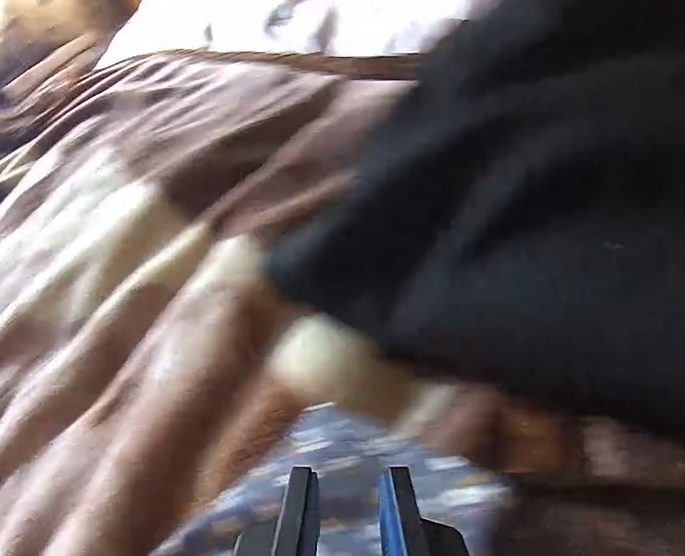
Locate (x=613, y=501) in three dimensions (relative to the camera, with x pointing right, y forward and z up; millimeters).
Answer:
(101, 157, -79)

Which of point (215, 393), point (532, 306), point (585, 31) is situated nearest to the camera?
point (532, 306)

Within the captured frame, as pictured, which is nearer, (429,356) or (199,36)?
(429,356)

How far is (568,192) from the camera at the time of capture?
0.190m

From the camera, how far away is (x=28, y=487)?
29.4 cm

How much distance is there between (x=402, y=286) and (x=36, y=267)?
46.7 centimetres

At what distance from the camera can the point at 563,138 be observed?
19.7 cm

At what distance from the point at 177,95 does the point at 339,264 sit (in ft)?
1.860

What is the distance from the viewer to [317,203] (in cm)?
35.6

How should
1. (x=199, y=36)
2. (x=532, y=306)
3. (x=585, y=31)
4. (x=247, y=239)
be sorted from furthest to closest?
(x=199, y=36) → (x=247, y=239) → (x=585, y=31) → (x=532, y=306)

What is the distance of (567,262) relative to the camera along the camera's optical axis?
0.183 meters

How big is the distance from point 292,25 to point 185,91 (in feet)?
0.590

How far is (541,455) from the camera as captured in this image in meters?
0.177

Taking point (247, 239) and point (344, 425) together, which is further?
point (247, 239)

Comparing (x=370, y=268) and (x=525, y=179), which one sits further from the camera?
(x=370, y=268)

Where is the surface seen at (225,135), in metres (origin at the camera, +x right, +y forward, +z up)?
(-0.115, 0.492, 0.145)

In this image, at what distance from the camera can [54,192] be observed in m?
0.619

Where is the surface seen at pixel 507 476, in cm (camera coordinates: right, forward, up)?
(6.4, 18.0, -7.5)

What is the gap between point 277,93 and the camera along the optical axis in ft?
1.858

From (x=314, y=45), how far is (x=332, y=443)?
56.9 centimetres

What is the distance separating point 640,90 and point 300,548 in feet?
0.723

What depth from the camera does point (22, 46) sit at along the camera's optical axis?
1.598 meters

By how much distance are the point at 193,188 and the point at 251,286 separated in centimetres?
17.8
